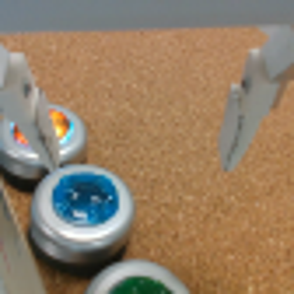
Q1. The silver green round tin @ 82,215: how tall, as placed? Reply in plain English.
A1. As it sits, the silver green round tin @ 82,215 is 4.5 cm tall.

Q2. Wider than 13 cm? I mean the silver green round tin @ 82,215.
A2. nope

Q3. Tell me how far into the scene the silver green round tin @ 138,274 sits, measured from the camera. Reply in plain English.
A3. The camera sees the silver green round tin @ 138,274 at a depth of 20.8 cm.

